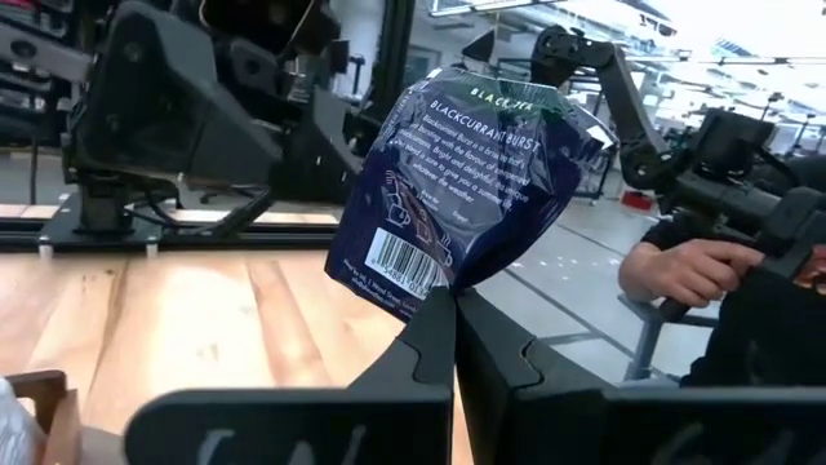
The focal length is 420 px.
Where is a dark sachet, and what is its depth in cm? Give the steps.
Position in the image: (485, 147)
Opposite edges: (389, 310), (524, 82)
Size in pixels = √((524 − 389)² + (310 − 82)²) = 265 px
Actual size ≈ 6.9 cm
Distance from the camera = focal length × actual size ÷ size in pixels = 420 × 6.9 ÷ 265 = 10.9 cm
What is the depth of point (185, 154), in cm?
14.0
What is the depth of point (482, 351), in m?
0.072
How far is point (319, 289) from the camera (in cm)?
54.1
